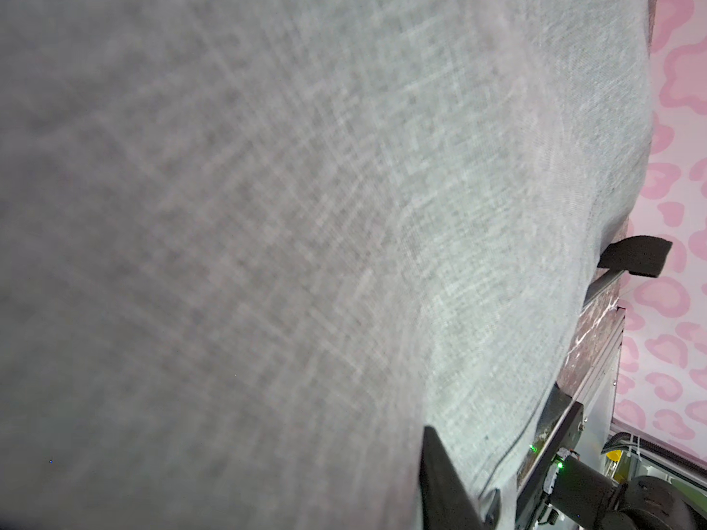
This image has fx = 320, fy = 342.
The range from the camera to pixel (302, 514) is 10 cm.
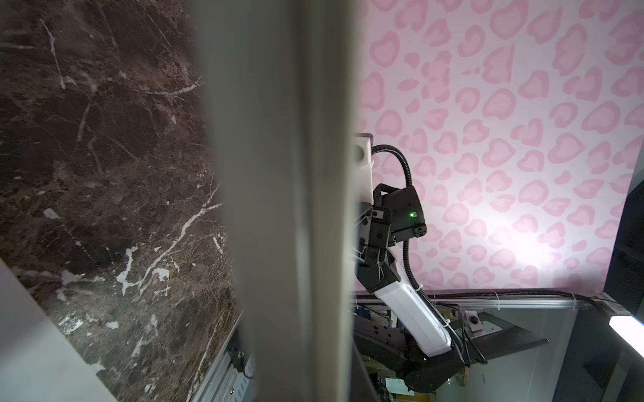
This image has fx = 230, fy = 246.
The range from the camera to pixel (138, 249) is 27 cm.
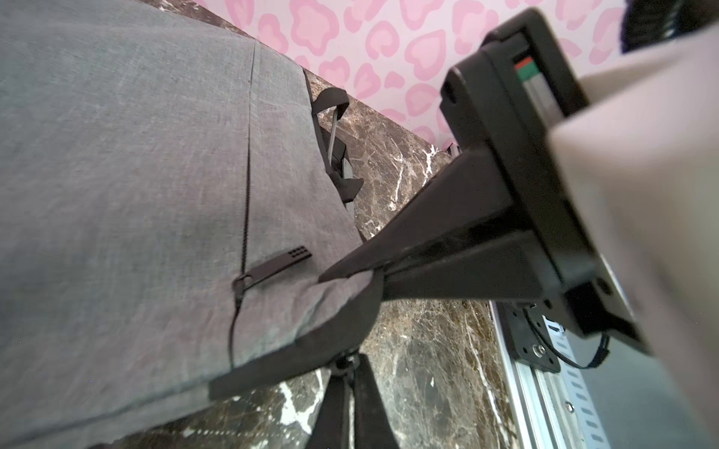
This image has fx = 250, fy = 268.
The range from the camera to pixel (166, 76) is 18 cm.
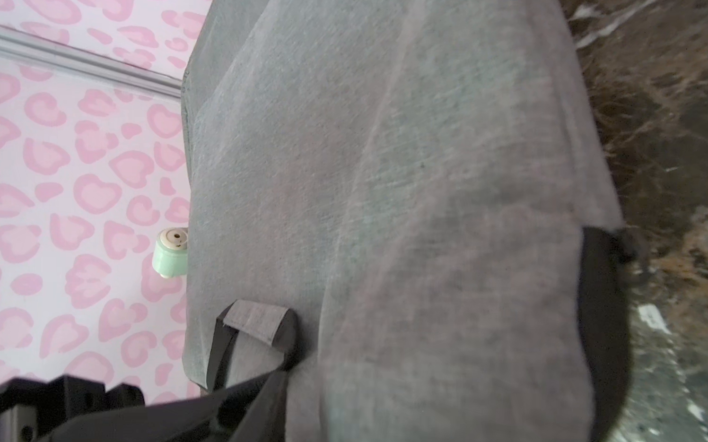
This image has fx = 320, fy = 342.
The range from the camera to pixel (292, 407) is 13 cm.
